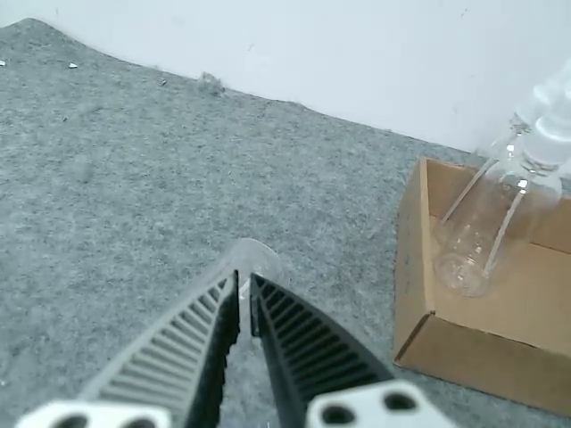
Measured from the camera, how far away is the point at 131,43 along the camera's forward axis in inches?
19.15

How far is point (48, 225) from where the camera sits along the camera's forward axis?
0.920 feet

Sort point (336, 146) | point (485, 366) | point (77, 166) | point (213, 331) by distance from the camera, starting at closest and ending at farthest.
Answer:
point (213, 331), point (485, 366), point (77, 166), point (336, 146)

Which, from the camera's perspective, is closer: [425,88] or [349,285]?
[349,285]

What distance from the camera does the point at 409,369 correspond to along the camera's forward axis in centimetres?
23.4

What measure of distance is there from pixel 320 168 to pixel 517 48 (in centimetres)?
22.1

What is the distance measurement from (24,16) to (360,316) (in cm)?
54.7

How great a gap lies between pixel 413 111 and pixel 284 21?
17.1cm

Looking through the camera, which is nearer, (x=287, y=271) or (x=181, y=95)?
(x=287, y=271)

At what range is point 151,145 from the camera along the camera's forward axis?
0.370 m

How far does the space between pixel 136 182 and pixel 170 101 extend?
0.148m

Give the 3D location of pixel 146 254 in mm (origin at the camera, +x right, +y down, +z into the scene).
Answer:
(-94, 26, 273)

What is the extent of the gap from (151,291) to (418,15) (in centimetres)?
35.2

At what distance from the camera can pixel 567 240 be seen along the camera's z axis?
0.328 meters

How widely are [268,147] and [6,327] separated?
10.10 inches

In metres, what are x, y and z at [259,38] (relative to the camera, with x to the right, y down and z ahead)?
(-0.029, -0.195, 0.443)

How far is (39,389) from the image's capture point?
7.86 inches

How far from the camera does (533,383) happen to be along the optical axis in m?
0.210

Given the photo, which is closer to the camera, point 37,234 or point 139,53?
point 37,234

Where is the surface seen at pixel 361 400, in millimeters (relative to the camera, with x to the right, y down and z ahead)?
(13, 32, 70)

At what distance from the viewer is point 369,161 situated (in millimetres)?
406

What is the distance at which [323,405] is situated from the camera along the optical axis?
70mm

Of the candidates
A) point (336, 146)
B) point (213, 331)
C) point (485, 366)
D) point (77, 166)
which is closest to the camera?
point (213, 331)
